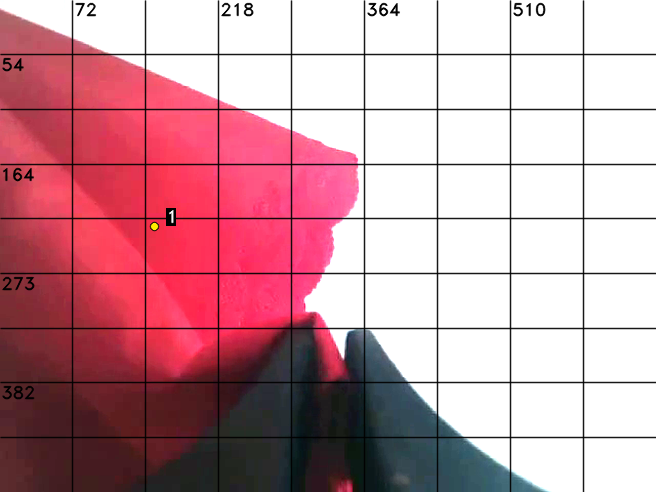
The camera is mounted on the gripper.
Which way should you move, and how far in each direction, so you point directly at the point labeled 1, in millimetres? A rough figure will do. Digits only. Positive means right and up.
-64, +8
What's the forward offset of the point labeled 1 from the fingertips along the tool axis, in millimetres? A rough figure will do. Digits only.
77
